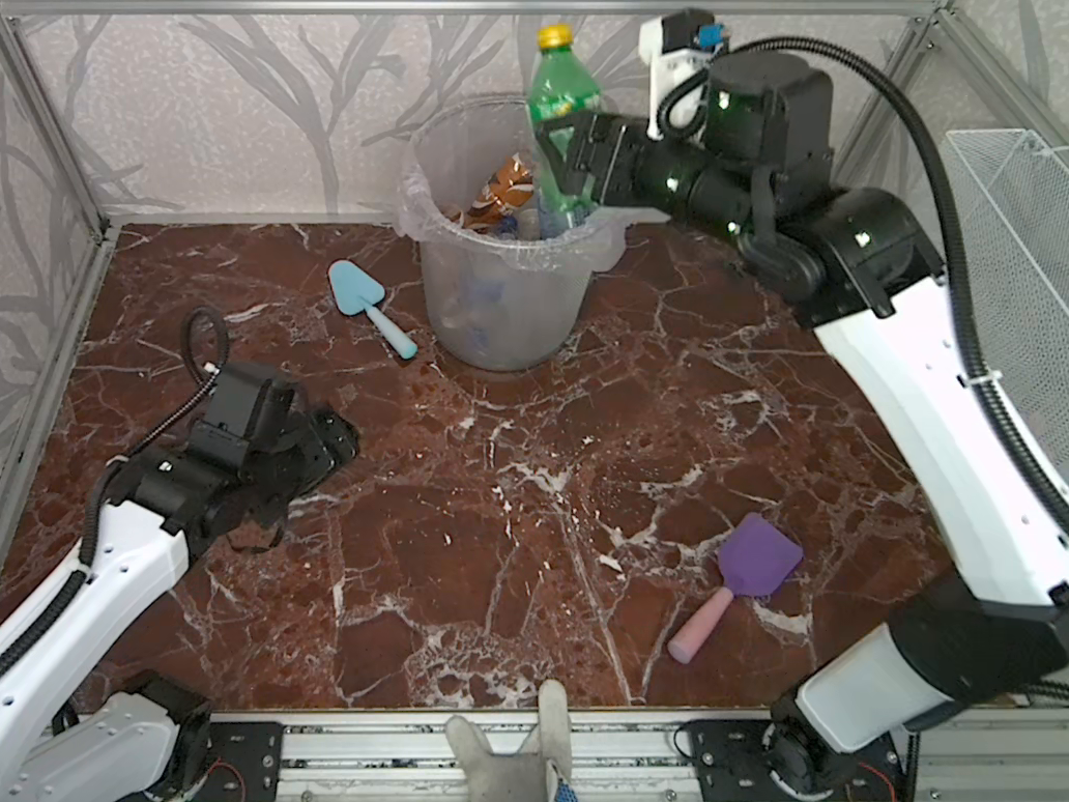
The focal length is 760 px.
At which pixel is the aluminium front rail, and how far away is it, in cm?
(342, 756), 76.8 cm
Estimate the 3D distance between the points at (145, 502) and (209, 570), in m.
0.385
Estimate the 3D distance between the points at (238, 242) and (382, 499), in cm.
50.2
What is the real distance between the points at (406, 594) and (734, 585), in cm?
37.2
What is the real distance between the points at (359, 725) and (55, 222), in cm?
84.8
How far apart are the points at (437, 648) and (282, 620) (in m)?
0.175
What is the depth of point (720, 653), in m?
0.823
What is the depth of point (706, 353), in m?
1.082
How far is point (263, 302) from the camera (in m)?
1.137
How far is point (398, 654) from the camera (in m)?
0.823
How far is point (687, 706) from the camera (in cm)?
79.4
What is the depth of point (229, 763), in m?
0.745
